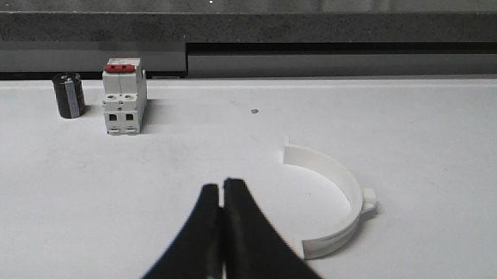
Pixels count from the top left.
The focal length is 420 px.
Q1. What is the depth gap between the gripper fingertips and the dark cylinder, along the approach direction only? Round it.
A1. Roughly 0.35 metres

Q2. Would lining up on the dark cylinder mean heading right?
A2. No

